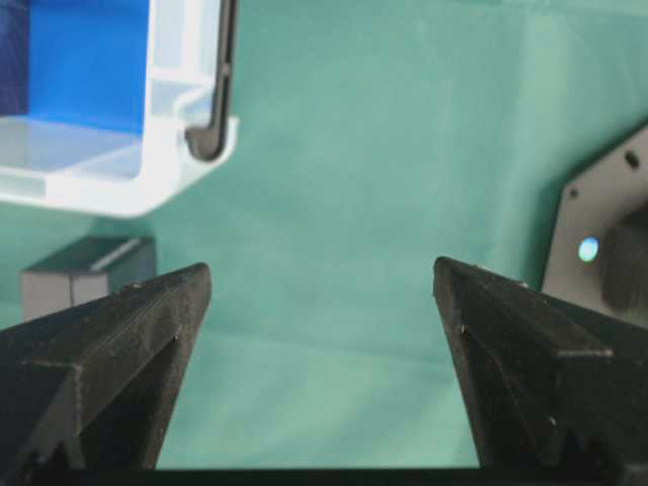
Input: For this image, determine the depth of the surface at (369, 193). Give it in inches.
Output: 17.2 inches
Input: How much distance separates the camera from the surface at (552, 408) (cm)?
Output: 9.7 centimetres
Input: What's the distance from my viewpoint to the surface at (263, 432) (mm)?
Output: 481 millimetres
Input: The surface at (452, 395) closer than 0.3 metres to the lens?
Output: no
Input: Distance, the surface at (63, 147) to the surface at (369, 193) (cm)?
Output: 19.1 centimetres
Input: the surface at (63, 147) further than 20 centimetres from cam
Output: yes
